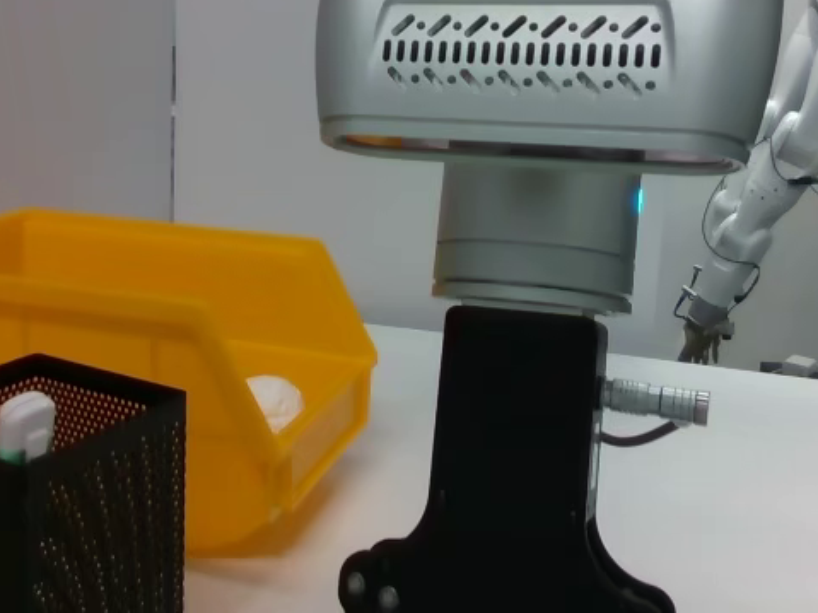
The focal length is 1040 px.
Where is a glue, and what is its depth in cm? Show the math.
Location: (26, 424)
Edges: (23, 462), (27, 391)
Span in pixels = √((27 - 23)² + (462 - 391)²) = 71 px
True span ≈ 2.0 cm
Depth = focal length · true span / span in pixels = 1040 · 2.0 / 71 = 29.3 cm
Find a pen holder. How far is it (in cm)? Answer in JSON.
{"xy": [26, 492], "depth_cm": 29.4}
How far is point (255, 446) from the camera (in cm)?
43.2
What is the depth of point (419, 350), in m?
0.772
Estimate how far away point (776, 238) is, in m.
2.430
